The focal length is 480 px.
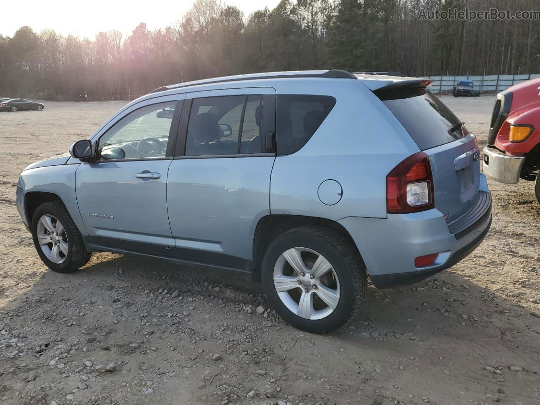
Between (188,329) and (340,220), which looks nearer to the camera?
(340,220)

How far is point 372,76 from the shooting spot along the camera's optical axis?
12.6 feet

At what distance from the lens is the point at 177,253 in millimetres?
4280

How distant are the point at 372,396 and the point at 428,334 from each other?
92cm

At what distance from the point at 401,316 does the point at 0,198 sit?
800 cm

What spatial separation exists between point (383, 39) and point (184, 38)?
3067cm

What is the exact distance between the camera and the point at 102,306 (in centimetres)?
438

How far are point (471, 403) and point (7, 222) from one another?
693 centimetres

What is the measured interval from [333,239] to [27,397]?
7.48 feet

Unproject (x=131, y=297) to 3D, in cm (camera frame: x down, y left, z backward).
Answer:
(91, 132, -454)

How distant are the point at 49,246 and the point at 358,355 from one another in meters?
3.65

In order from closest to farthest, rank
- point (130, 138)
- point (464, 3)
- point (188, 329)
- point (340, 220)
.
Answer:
point (340, 220) < point (188, 329) < point (130, 138) < point (464, 3)

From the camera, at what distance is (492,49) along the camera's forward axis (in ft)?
191

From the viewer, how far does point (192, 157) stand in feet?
13.2

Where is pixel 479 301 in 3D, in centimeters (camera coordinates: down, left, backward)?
(85, -179, -411)

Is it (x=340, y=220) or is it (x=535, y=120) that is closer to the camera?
(x=340, y=220)

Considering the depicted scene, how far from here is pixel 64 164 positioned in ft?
16.2

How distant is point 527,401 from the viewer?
2835 mm

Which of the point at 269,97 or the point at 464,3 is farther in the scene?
the point at 464,3

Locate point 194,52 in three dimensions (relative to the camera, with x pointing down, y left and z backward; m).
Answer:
(-22.06, 11.04, -70.44)

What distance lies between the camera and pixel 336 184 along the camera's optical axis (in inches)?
130

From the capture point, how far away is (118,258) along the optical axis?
564cm

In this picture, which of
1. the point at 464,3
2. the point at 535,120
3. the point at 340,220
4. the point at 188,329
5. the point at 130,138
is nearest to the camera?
the point at 340,220
